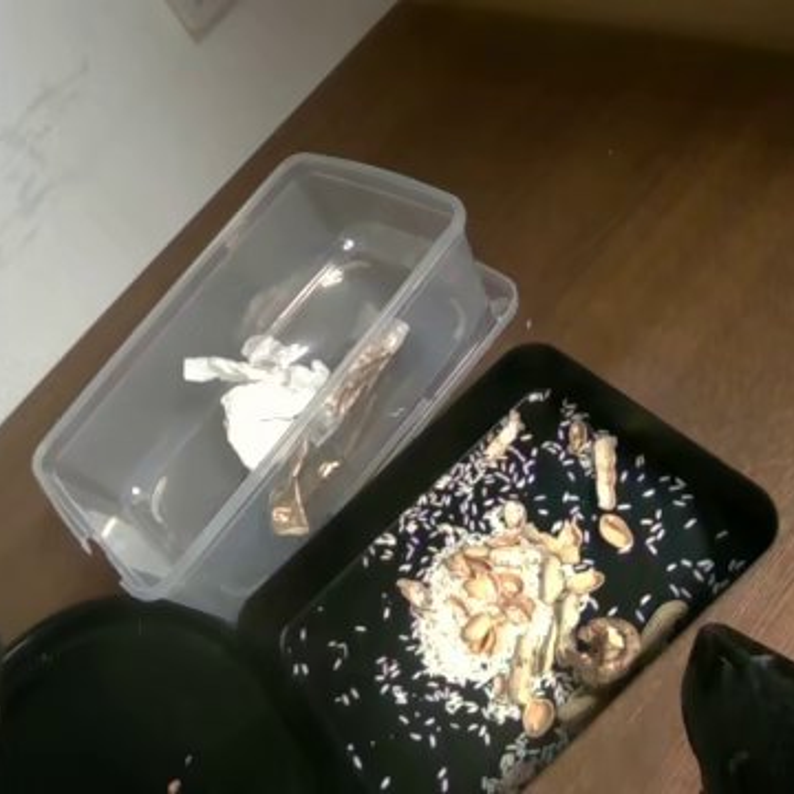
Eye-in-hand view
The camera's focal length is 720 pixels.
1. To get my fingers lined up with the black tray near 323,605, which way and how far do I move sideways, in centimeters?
left 1
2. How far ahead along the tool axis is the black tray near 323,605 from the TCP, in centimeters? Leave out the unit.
30
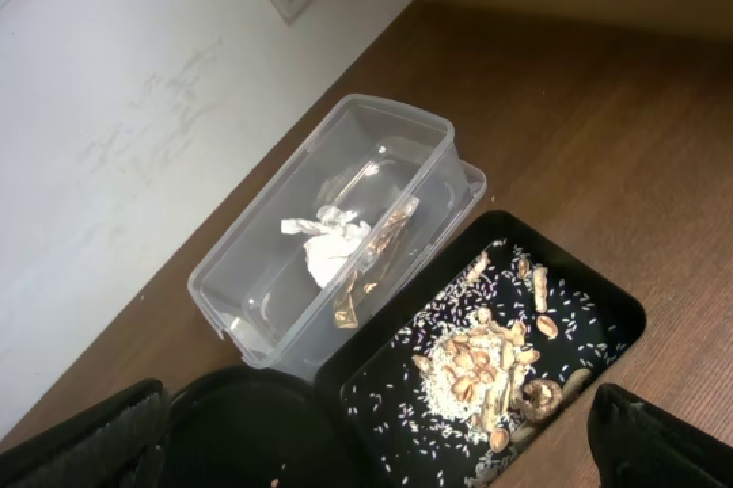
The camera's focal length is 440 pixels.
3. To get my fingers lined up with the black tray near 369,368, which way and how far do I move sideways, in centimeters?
left 1
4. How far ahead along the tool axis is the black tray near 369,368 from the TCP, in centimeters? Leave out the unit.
30
